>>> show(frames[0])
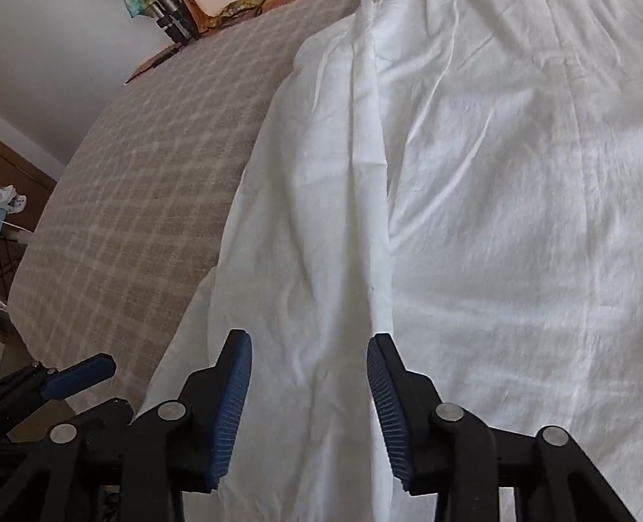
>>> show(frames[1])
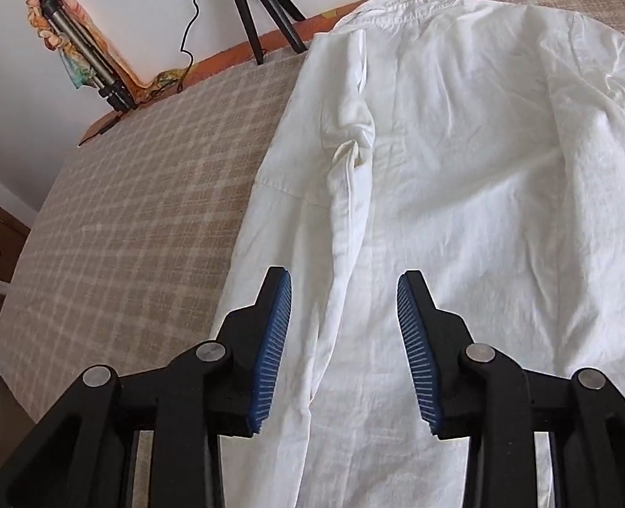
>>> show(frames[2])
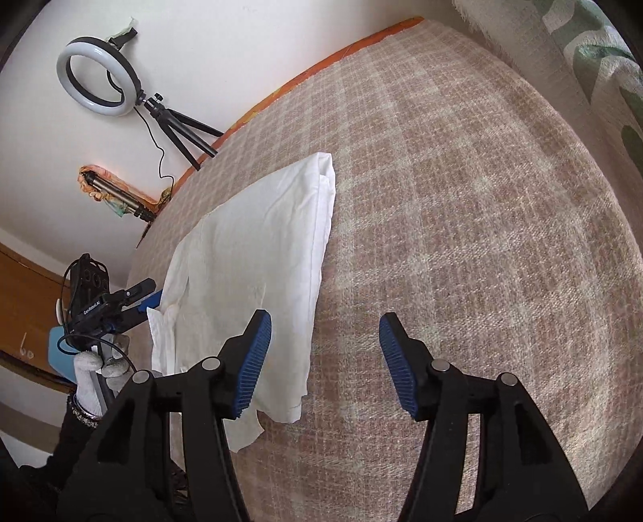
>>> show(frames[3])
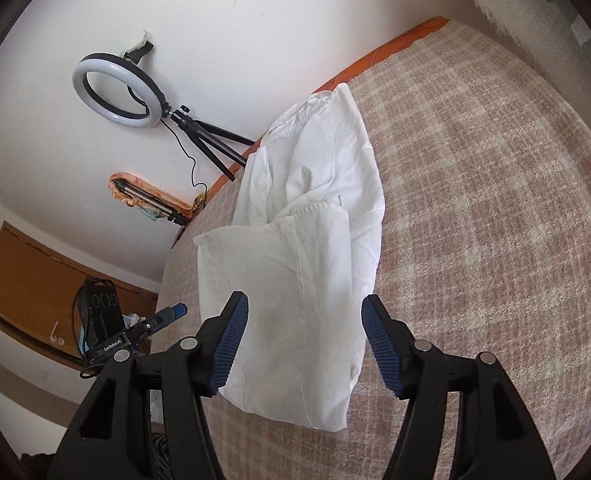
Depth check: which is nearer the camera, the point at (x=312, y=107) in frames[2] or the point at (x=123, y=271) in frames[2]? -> Of the point at (x=312, y=107) in frames[2] and the point at (x=123, y=271) in frames[2], the lower depth value goes to the point at (x=312, y=107) in frames[2].
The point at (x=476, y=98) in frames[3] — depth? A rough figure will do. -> The z-distance from the camera to the point at (x=476, y=98) in frames[3] is 137 mm.
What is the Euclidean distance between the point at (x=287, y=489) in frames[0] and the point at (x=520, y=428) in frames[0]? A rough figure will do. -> The point at (x=287, y=489) in frames[0] and the point at (x=520, y=428) in frames[0] are 114 mm apart.
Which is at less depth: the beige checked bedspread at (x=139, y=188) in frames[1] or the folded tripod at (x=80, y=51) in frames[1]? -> Measured from the camera, the closer of the beige checked bedspread at (x=139, y=188) in frames[1] and the folded tripod at (x=80, y=51) in frames[1] is the beige checked bedspread.
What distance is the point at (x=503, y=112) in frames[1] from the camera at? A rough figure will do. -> The camera's distance to the point at (x=503, y=112) in frames[1] comes out to 253 mm.
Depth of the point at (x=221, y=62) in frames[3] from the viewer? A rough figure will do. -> Relative to the camera, the point at (x=221, y=62) in frames[3] sits at a depth of 347 mm.
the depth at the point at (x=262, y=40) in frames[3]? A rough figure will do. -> The point at (x=262, y=40) in frames[3] is at a depth of 310 mm.
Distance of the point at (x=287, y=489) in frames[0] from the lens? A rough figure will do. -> The camera sees the point at (x=287, y=489) in frames[0] at a depth of 159 mm.
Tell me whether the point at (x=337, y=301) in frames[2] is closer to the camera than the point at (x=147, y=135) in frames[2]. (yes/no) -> yes
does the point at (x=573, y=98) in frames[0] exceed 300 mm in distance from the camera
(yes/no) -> no
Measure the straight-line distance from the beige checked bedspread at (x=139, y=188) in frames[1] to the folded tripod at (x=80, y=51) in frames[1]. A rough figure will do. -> Measured in 3D, the distance from the beige checked bedspread at (x=139, y=188) in frames[1] to the folded tripod at (x=80, y=51) in frames[1] is 359 mm.
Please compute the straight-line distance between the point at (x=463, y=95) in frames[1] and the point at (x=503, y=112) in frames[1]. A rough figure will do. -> Between the point at (x=463, y=95) in frames[1] and the point at (x=503, y=112) in frames[1], the distance is 41 mm.
